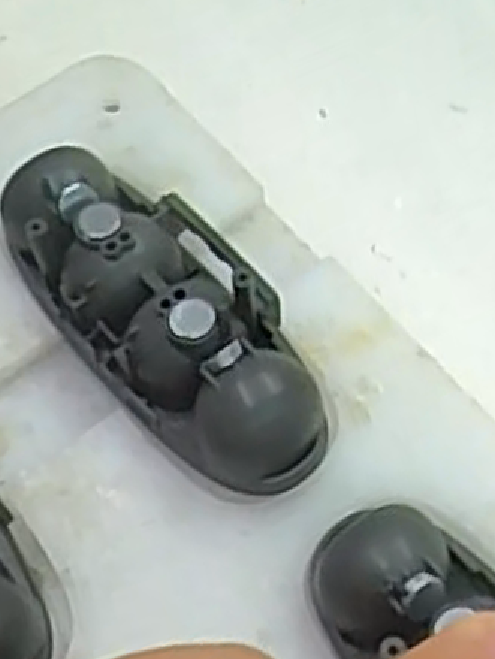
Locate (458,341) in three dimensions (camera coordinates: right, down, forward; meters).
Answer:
(0.036, 0.002, 0.189)

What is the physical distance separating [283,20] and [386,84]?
0.083 ft

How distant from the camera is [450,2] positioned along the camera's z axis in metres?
0.222

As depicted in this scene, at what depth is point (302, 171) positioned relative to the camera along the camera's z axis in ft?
0.673

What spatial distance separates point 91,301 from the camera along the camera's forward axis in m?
0.162

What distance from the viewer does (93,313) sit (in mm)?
163

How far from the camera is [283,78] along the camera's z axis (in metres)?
0.212

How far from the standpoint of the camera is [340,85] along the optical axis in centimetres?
21.3

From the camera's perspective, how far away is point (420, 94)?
0.690ft

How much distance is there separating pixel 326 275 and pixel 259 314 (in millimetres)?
17

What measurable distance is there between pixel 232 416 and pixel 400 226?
0.065m

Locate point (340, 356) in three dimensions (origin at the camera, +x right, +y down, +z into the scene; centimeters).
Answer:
(1.4, 0.4, 16.6)

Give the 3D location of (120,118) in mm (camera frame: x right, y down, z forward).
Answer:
(-21, -35, 187)

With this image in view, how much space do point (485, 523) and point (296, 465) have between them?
2.7cm

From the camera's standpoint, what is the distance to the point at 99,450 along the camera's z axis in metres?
0.161

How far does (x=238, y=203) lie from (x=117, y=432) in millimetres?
43

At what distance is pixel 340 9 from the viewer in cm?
22.4
